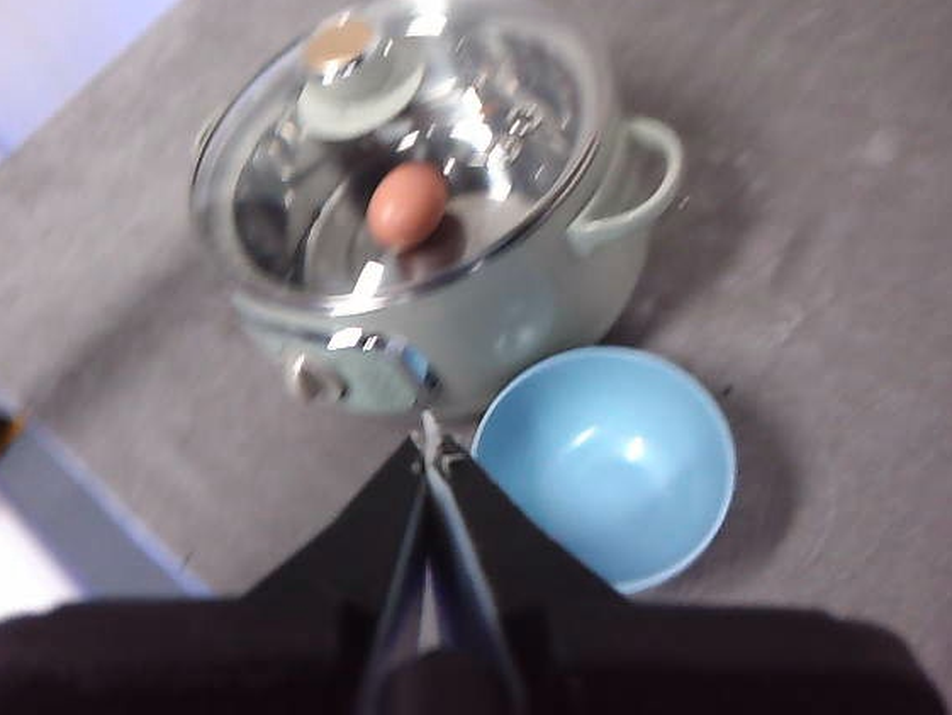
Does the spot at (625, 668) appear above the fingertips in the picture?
no
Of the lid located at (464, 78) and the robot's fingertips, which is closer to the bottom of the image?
the robot's fingertips
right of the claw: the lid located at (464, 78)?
yes
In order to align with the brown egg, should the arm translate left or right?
left
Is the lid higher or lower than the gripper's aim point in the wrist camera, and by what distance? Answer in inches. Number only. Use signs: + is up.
1.3
